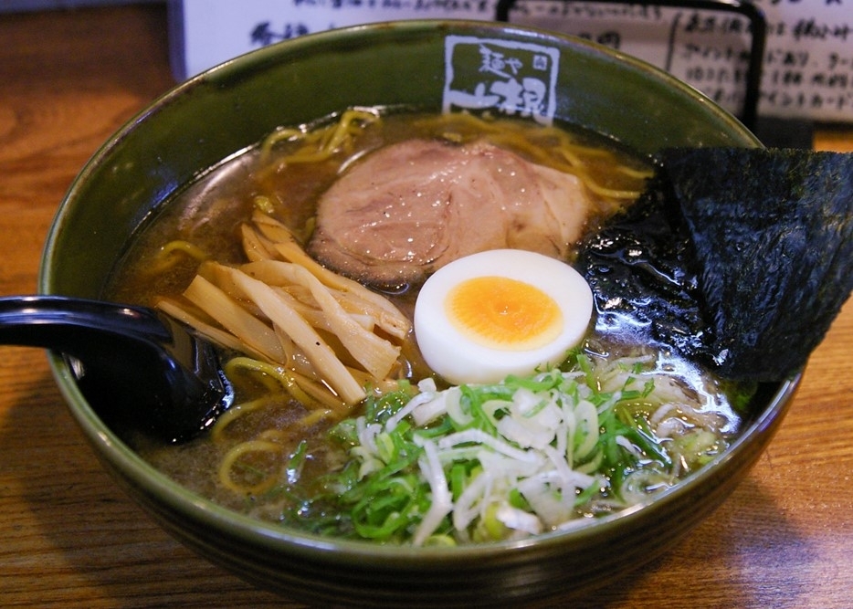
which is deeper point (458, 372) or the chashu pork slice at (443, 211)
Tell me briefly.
The chashu pork slice at (443, 211) is further away.
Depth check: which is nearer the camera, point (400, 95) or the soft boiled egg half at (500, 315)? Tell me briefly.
The soft boiled egg half at (500, 315).
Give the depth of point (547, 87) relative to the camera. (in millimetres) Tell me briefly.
About 441mm.
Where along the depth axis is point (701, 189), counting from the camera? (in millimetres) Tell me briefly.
Around 387mm.
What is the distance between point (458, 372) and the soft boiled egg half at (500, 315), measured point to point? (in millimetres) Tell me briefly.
It's about 23mm.
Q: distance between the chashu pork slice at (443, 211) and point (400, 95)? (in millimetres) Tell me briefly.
About 63mm apart.
